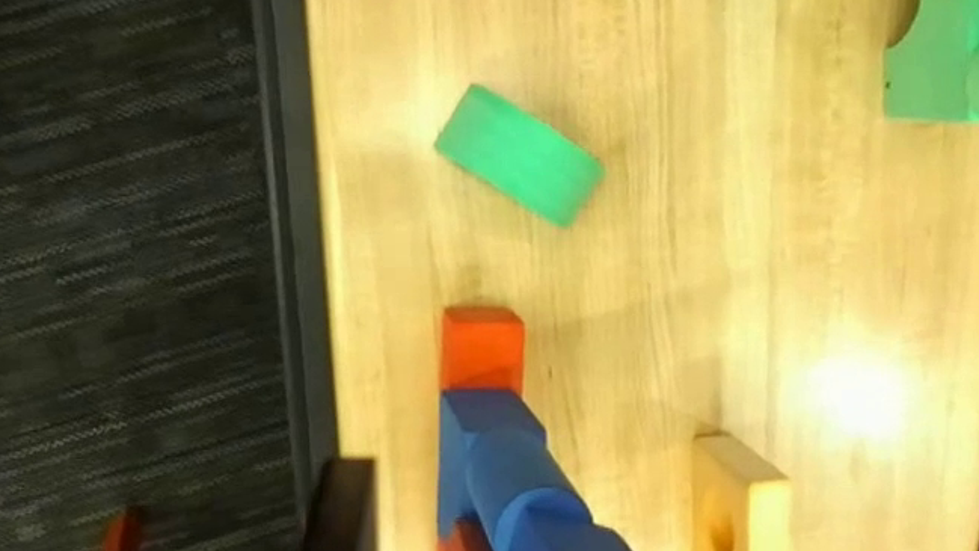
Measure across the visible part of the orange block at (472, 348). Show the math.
True span ≈ 4.1 cm
Endpoints: (440, 347), (523, 350)
Span in the image = √((523 - 440)² + (350 - 347)²) = 83 px
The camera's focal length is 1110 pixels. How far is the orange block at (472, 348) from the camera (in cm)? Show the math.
Distance = focal length · true span / span in the image = 1110 · 4.1 / 83 = 54.8 cm
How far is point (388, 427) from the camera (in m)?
0.582
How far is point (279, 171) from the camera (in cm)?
147.6
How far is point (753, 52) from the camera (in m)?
0.572
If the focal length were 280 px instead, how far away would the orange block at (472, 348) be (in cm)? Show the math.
Distance = focal length · true span / span in the image = 280 · 4.1 / 83 = 13.8 cm
